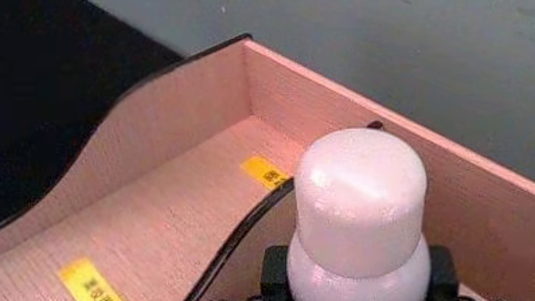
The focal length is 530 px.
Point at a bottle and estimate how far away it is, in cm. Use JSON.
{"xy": [358, 250], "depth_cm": 12.7}
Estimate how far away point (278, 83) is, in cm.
30.5
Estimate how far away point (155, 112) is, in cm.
28.8
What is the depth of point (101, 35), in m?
0.62
